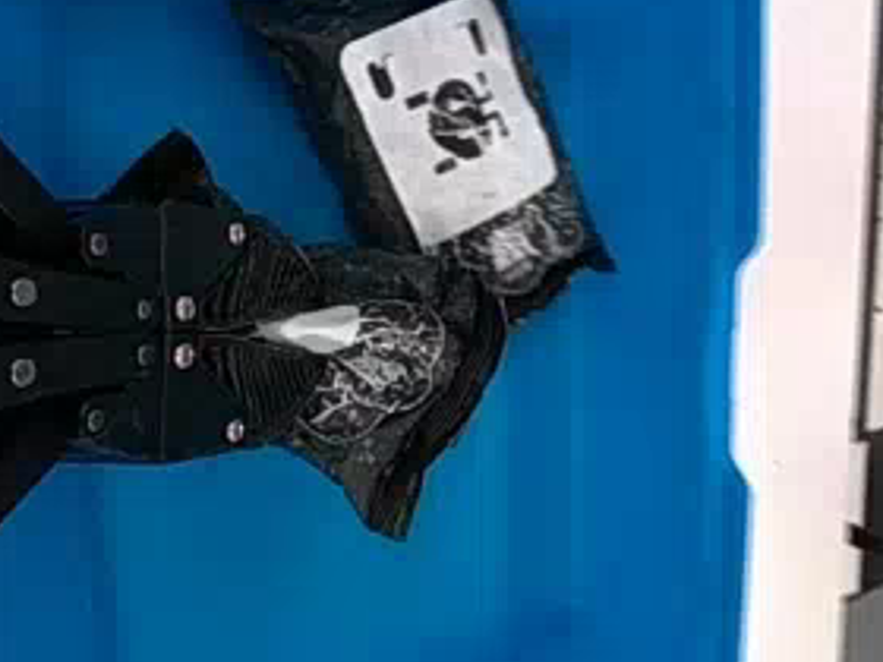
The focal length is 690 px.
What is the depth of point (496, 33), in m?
0.217
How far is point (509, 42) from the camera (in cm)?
22.0
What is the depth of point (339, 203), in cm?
24.1
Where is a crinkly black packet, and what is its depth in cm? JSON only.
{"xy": [395, 48], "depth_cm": 20.2}
